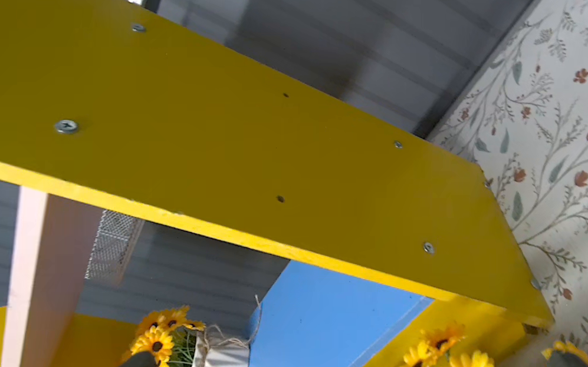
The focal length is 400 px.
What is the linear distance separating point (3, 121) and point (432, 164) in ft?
1.176

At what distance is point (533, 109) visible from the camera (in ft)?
1.370

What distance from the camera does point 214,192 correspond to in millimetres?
267

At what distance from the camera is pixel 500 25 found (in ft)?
1.681

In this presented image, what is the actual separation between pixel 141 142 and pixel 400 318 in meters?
0.232

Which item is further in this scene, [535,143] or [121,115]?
[535,143]

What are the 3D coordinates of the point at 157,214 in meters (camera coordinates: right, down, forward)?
(-0.076, 0.015, 0.246)

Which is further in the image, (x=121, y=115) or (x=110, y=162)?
(x=121, y=115)

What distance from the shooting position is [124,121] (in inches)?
10.71

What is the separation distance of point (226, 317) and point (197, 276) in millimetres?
164

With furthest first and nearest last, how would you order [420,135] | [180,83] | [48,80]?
[420,135]
[180,83]
[48,80]

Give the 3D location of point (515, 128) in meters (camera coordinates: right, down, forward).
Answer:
(0.266, -0.062, 0.438)

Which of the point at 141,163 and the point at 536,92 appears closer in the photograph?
the point at 141,163

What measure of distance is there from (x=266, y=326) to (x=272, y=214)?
391 millimetres

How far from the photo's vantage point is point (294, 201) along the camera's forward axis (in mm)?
293

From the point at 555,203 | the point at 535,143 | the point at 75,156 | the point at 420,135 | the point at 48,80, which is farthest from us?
the point at 420,135

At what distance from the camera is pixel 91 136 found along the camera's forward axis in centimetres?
25.4

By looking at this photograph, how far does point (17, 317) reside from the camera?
1.037 feet

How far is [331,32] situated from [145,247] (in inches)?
22.11

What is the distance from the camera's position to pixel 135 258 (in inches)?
34.81

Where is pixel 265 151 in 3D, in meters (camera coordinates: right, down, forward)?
(-0.020, -0.024, 0.314)

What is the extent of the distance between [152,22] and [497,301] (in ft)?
1.211

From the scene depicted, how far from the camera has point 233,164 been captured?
291 millimetres
